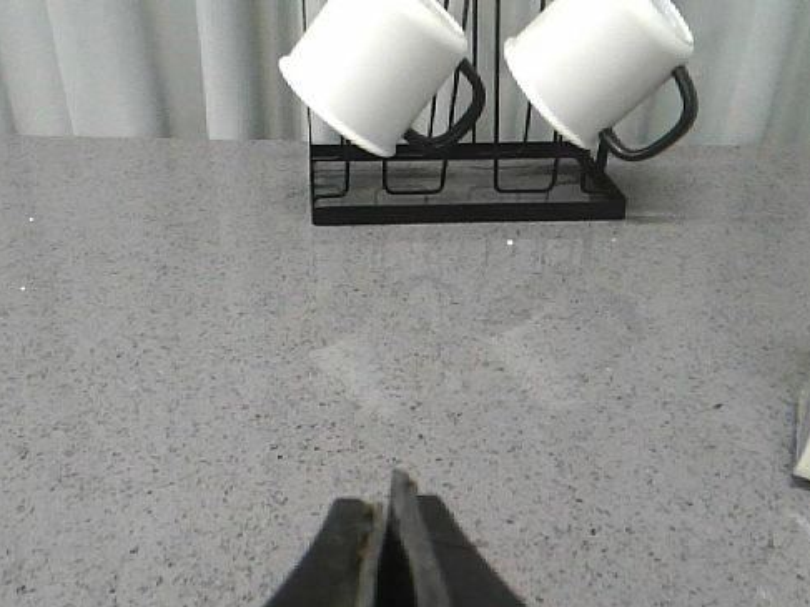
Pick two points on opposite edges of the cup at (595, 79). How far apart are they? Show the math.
Real size ≈ 11.1 cm
Edges: (516, 79), (691, 79)
Size in the image = 691 − 516 = 175 px
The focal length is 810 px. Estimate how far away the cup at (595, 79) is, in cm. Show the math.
Depth = focal length × real size / size in the image = 810 × 11.1 / 175 = 51.4 cm
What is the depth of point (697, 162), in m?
0.71
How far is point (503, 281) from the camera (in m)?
0.52
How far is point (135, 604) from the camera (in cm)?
29.9
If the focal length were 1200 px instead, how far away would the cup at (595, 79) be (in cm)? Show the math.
Depth = focal length × real size / size in the image = 1200 × 11.1 / 175 = 76.1 cm
